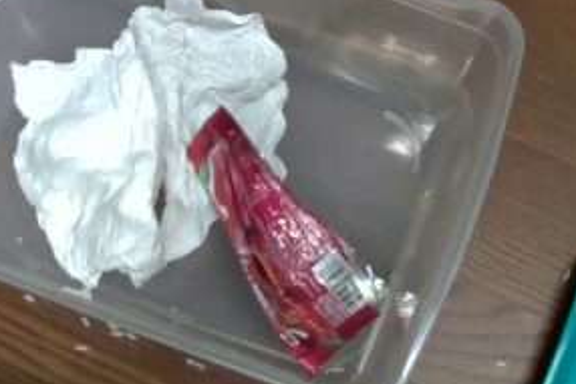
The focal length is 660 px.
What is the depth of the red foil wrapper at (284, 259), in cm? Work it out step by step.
Real span ~ 12.9 cm
Endpoints: (188, 153), (354, 337)
Span in pixels = sqrt((354 - 188)**2 + (337 - 153)**2) = 248 px
Depth = focal length * real span / span in pixels = 660 * 12.9 / 248 = 34.3 cm
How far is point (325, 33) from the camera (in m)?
0.376
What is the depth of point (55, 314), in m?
0.362
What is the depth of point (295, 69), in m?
0.385
